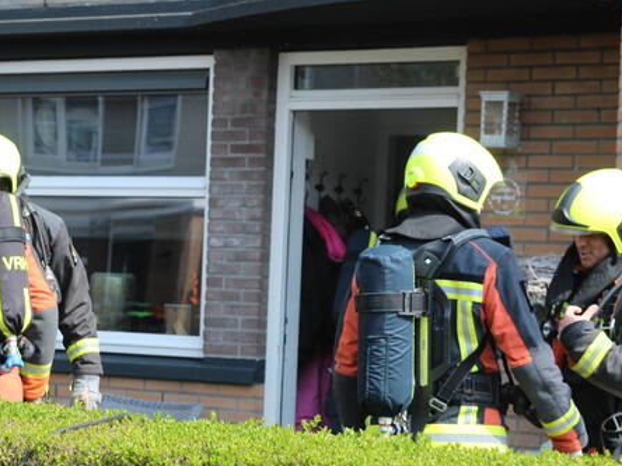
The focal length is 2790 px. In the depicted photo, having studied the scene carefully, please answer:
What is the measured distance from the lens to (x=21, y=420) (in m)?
8.64

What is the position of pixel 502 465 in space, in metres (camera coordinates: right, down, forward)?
(0.49, 0.60, 7.18)

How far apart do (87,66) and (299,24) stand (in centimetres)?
219

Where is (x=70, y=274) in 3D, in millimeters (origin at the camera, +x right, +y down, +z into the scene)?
(-1082, 189, 12568)

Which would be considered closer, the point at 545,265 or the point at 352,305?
the point at 352,305

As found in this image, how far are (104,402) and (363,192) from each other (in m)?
4.35

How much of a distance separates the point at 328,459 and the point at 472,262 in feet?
7.38

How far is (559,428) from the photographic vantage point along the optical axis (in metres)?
9.20

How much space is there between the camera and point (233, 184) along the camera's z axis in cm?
1692

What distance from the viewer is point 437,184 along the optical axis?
9631 millimetres

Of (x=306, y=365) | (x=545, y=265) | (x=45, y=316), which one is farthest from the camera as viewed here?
(x=306, y=365)

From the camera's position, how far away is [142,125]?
17.9 meters

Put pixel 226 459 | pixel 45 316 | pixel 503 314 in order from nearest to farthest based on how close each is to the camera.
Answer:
pixel 226 459
pixel 503 314
pixel 45 316

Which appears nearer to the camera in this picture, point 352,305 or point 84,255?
point 352,305

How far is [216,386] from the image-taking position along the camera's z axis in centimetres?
1689

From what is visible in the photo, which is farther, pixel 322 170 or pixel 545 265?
pixel 322 170

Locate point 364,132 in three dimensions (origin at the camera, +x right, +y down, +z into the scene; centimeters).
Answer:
(38, -71, 1981)

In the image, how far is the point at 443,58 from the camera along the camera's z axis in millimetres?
15915

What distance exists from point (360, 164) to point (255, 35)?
10.4 ft

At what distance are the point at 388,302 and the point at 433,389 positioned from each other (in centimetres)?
60

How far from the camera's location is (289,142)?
55.3 feet

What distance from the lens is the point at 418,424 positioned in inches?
371

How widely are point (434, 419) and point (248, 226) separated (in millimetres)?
7486
